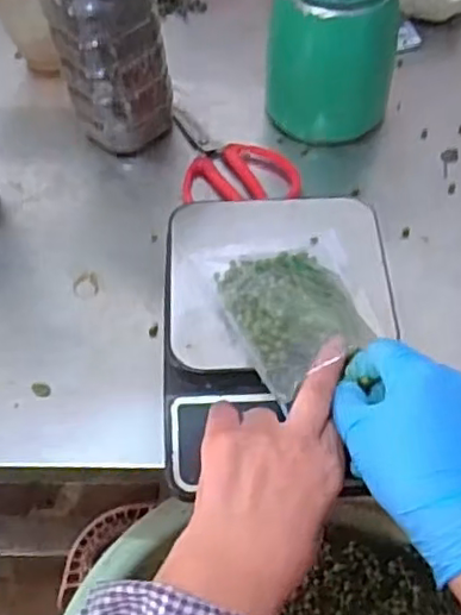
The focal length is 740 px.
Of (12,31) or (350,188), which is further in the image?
(12,31)

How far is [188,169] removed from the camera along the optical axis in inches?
24.96

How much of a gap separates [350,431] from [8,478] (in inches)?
9.80

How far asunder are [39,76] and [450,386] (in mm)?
529

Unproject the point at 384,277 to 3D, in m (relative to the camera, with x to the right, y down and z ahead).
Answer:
(0.103, -0.019, 0.497)

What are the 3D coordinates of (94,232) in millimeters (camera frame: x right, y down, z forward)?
(-109, -59, 602)

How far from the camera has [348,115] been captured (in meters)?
0.646

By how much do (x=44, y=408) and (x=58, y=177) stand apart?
22.8cm

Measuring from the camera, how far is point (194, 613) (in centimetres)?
28.8

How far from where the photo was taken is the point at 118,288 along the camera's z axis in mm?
564

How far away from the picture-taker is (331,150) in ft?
2.153

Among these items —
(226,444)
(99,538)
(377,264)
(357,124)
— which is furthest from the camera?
(357,124)

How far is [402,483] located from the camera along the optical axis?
0.348 m

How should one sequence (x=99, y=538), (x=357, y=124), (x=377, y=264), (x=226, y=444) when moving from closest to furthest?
(x=226, y=444), (x=377, y=264), (x=99, y=538), (x=357, y=124)

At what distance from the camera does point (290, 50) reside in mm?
623

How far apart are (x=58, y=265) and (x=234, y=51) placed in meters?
0.301

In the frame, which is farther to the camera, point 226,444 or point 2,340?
point 2,340

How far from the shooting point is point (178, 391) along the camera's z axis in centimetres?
47.2

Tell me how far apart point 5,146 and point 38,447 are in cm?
30.4

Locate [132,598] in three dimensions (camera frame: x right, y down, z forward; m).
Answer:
(-0.041, 0.122, 0.298)

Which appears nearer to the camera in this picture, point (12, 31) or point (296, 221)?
point (296, 221)

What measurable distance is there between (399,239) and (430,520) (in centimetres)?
29.8

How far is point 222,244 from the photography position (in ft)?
1.705
